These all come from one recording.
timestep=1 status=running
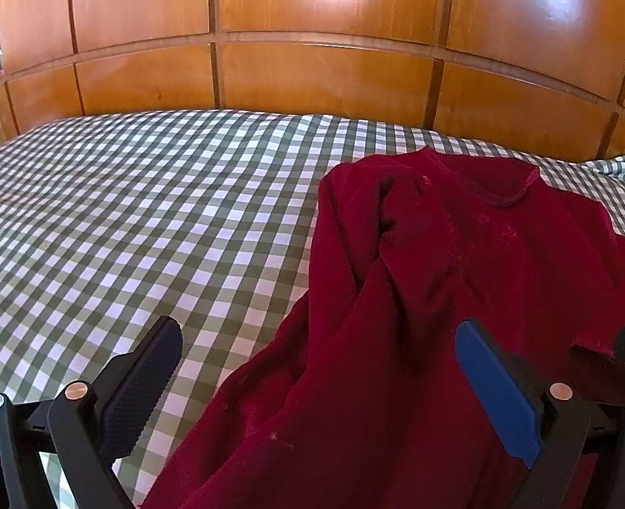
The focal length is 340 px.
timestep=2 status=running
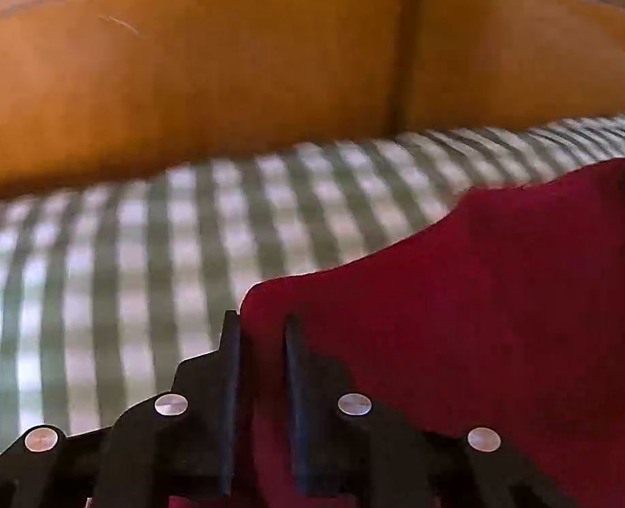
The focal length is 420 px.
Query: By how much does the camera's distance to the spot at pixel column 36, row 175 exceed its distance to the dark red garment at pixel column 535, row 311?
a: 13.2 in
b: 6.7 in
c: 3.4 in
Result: b
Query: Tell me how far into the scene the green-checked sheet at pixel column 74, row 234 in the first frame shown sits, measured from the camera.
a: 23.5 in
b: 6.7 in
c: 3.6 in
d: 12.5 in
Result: d
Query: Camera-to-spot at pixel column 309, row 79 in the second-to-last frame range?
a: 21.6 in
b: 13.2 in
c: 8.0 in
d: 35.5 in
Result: a
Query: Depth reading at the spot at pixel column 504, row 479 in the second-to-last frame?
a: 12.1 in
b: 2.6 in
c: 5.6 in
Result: c
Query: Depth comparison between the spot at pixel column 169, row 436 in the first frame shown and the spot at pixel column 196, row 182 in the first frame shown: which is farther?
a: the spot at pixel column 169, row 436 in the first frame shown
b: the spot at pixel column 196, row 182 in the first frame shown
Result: b
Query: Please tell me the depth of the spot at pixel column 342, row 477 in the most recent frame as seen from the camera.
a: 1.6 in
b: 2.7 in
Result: b
